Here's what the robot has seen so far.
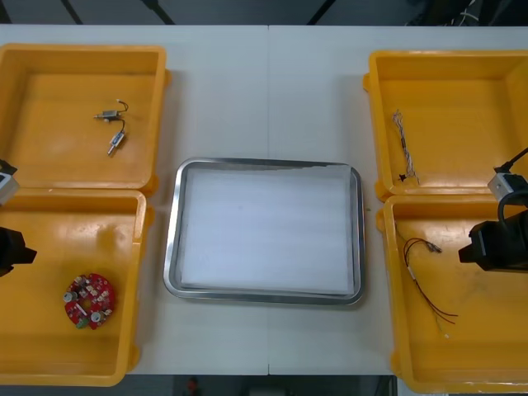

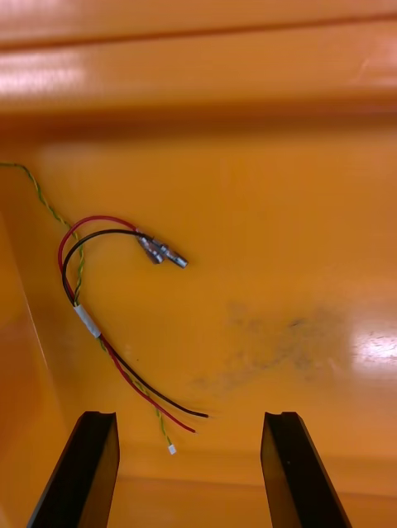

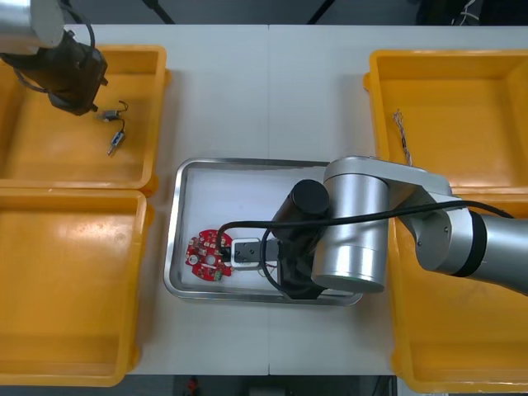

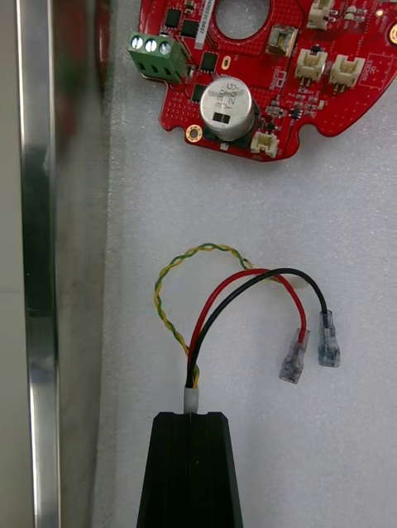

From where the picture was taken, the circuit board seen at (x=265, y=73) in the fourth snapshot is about 4.2 inches away.
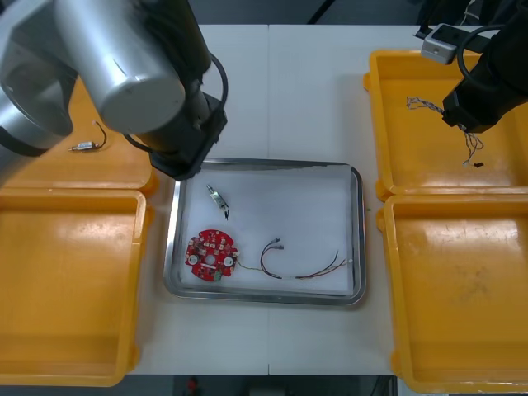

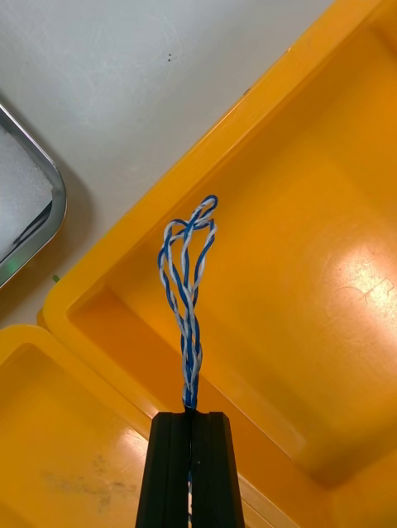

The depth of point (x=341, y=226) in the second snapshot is 6.3 inches.
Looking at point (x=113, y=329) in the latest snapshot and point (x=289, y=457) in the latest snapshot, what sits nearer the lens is point (x=113, y=329) in the latest snapshot.
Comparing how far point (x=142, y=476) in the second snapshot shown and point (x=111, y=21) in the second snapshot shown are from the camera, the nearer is point (x=111, y=21) in the second snapshot shown.
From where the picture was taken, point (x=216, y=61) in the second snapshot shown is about 3.2 inches away.
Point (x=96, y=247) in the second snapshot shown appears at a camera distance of 7.0 inches.
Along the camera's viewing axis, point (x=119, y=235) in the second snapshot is 6.9 inches out.
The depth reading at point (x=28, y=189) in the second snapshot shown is 6.7 inches.
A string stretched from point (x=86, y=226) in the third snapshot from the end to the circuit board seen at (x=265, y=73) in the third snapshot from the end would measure 3.2 inches.
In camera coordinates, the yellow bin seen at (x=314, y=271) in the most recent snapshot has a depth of 10.2 inches.
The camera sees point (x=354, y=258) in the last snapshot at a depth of 10.1 inches.
